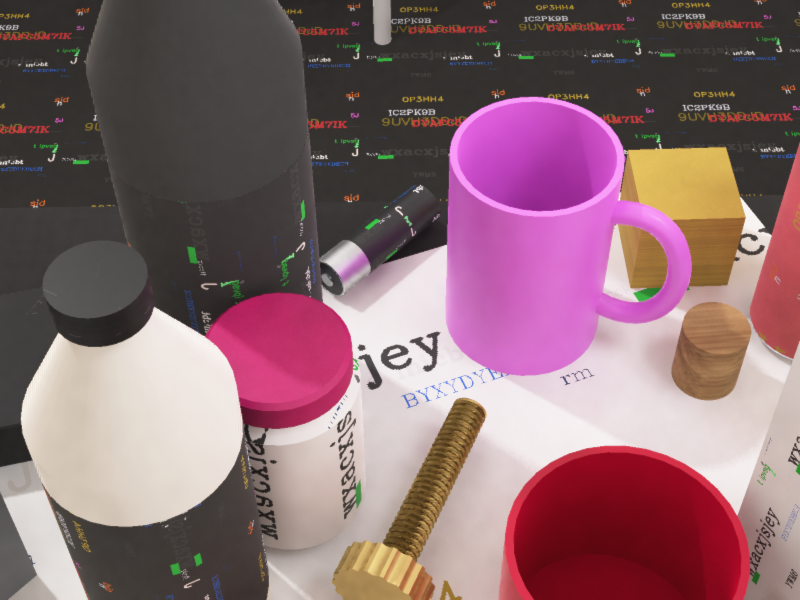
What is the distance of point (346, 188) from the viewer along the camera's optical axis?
1.915 m

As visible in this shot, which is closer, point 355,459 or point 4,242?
point 355,459

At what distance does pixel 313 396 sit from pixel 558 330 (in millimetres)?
151

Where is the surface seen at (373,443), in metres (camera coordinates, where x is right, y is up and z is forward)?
(-0.012, -0.063, 0.576)

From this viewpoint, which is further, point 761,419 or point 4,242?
point 4,242

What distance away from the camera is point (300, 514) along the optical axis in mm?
516

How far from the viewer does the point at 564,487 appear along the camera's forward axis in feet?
1.604

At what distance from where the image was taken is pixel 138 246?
0.498m

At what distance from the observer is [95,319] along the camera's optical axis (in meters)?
0.367

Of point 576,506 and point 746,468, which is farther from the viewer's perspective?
point 746,468

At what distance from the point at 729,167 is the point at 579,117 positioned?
99 millimetres

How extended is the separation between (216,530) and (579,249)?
0.648 feet

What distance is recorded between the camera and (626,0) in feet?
7.228

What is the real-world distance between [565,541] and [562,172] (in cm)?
17.0

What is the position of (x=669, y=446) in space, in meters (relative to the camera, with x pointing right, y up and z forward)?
(0.118, -0.064, 0.574)

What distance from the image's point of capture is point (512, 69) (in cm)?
208.8

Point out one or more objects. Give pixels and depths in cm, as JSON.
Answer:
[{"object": "jar", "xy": [297, 414], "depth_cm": 47.0}, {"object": "bottle", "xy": [141, 441], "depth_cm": 39.4}]

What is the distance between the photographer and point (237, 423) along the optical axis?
1.395 feet
